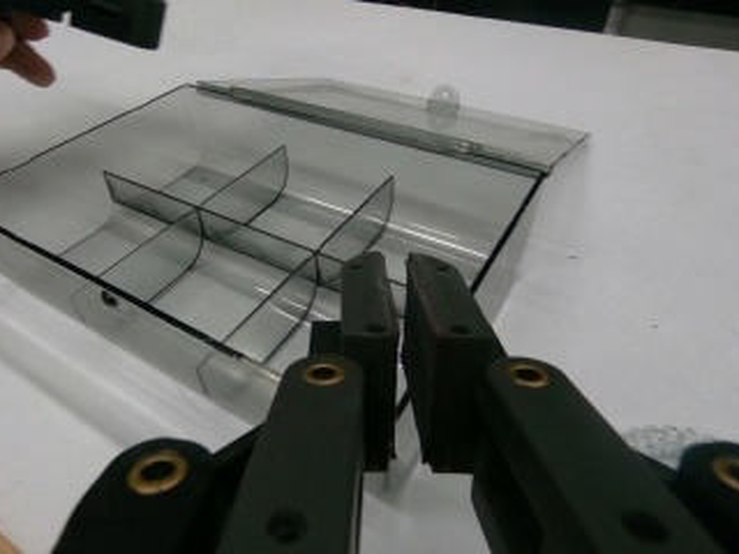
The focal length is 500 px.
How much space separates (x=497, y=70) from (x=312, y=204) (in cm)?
21.2

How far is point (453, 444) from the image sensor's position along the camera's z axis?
79 mm

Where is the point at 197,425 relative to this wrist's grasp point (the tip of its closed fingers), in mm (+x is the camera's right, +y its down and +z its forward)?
(-59, 40, 43)

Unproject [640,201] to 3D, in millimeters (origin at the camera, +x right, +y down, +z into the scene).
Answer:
(131, -36, 246)

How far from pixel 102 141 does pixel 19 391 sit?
0.366 ft

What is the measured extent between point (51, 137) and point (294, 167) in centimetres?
17.5

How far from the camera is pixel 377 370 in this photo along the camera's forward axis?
0.077m

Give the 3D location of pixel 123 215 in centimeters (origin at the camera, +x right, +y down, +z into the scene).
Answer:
(-11.7, -2.9, 23.4)

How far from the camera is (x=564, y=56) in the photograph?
395 mm

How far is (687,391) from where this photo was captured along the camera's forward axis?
0.166m

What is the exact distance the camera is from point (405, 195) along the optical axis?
22.6cm

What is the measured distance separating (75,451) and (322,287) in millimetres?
97

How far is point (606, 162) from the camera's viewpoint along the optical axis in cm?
27.5

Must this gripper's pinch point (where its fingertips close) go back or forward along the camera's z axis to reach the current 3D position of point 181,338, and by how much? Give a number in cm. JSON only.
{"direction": "forward", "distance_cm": 1.9}

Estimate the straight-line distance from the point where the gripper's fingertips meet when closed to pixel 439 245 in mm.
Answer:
113

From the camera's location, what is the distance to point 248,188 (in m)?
0.226

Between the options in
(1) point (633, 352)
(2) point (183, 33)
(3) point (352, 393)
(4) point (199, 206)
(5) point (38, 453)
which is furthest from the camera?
(2) point (183, 33)

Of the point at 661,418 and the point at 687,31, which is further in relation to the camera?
the point at 687,31

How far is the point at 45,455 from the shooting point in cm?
14.8

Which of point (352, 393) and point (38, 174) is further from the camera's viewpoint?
point (38, 174)

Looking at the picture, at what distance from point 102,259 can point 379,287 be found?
0.171 meters

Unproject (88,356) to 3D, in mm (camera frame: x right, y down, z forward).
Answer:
(-101, 29, 177)

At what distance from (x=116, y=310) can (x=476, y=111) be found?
25.4cm

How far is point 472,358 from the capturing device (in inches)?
2.95

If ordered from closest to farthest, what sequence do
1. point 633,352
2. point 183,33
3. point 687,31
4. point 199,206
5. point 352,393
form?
point 352,393, point 633,352, point 199,206, point 183,33, point 687,31

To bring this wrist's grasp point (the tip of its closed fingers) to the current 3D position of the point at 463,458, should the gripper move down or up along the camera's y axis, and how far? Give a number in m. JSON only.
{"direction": "down", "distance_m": 0.022}

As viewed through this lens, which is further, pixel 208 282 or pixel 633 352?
pixel 208 282
